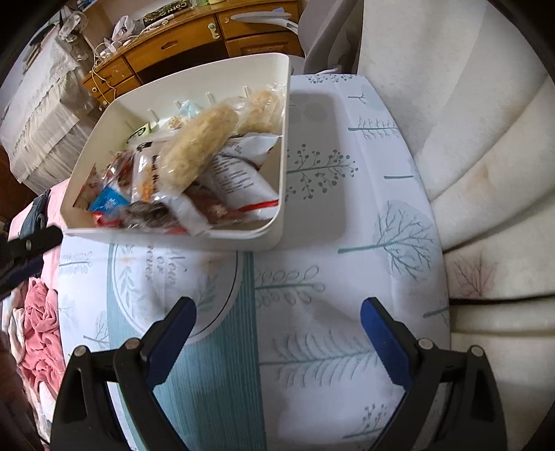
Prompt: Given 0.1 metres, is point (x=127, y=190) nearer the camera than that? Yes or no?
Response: no

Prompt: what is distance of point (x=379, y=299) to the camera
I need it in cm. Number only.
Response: 19.8

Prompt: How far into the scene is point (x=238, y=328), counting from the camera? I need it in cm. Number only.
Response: 20.5

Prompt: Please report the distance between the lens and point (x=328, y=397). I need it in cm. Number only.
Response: 17.5

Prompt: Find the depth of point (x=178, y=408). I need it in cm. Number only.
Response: 18.2

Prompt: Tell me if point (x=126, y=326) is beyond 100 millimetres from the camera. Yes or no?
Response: yes

